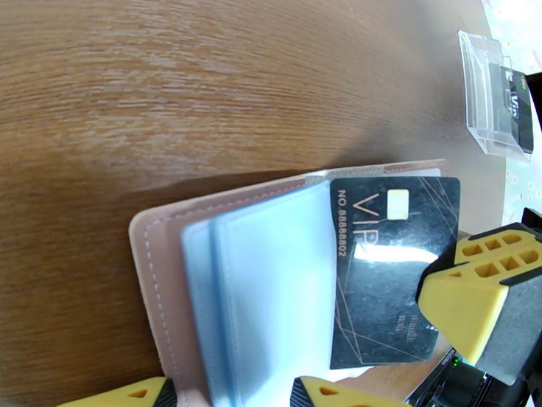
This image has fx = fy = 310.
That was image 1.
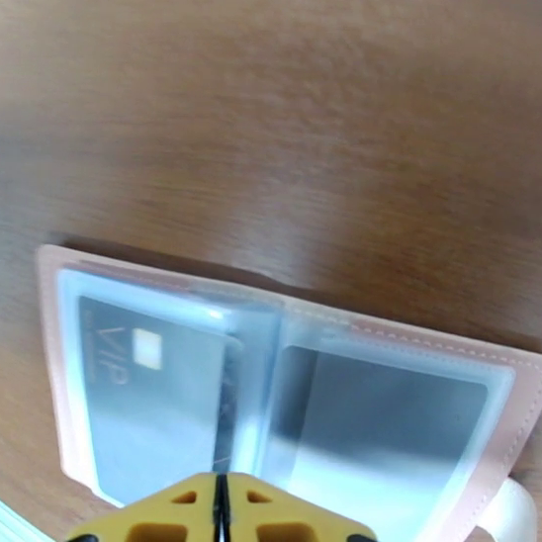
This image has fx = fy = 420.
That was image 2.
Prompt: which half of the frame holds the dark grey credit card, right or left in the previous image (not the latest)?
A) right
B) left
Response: A)

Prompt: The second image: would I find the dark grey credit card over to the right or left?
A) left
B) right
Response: A)

